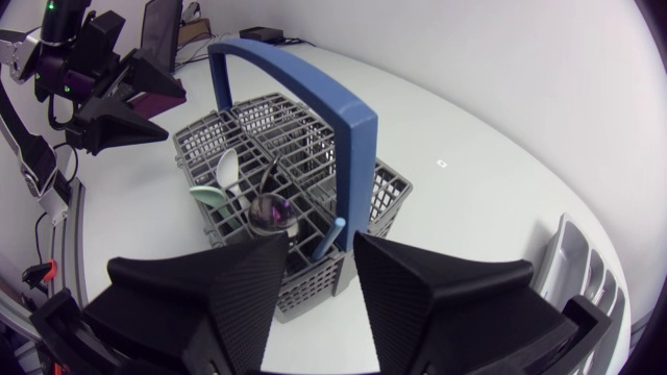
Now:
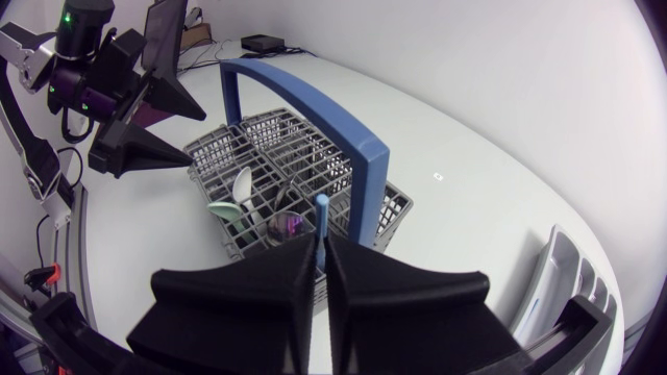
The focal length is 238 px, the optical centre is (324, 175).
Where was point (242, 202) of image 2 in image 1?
[228, 188]
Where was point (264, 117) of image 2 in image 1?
[256, 102]
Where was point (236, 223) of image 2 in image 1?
[221, 209]
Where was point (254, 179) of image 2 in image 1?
[241, 163]
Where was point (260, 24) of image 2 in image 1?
[258, 16]
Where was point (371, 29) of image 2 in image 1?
[370, 17]
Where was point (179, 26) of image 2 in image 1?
[176, 20]
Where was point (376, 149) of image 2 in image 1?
[361, 114]
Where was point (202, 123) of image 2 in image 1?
[199, 114]
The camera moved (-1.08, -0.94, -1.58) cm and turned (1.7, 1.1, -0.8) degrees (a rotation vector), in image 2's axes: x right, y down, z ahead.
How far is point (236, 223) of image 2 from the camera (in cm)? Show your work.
Same point in image 1: (221, 209)
Lens distortion: too large to triangulate
Depth by eye ~ 16.1 cm
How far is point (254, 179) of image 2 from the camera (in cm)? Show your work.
Same point in image 1: (241, 163)
Lens distortion: small
With the camera's turn undone = (241, 163) rotated by (-1.7, -1.1, 0.8) degrees = (236, 169)
Shift in x = 236 - 254 = -18 px
Pixels from centre = 236 - 324 = -88 px
Depth = (focal length * move right - pixels from centre * move ahead) / shift = (238 * (-1.08) - (-88) * (-1.58)) / (-18) = (-257.04 - 139.04) / (-18) = -396.08 / (-18) = 22.0 cm
